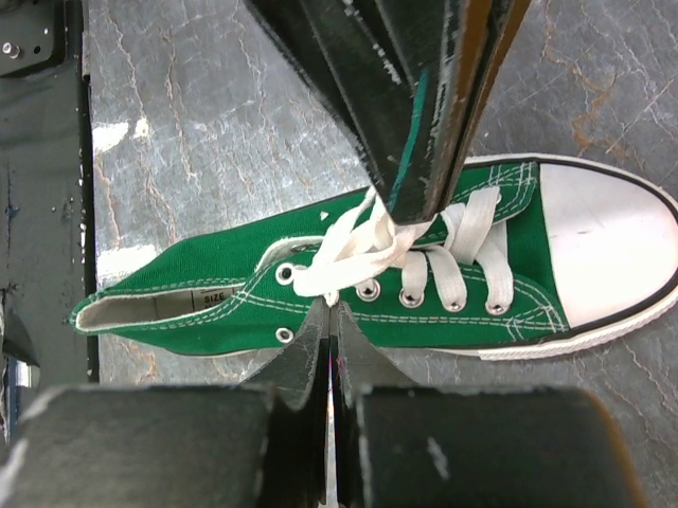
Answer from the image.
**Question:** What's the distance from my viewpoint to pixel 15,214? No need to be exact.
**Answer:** Approximately 29 cm.

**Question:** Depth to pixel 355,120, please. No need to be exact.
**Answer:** That's 11 cm.

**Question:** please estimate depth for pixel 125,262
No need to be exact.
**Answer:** The depth is 27 cm.

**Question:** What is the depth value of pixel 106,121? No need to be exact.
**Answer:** About 28 cm from the camera.

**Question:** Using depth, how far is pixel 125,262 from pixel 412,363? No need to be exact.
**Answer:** It comes to 19 cm.

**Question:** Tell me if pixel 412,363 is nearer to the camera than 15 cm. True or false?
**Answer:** False

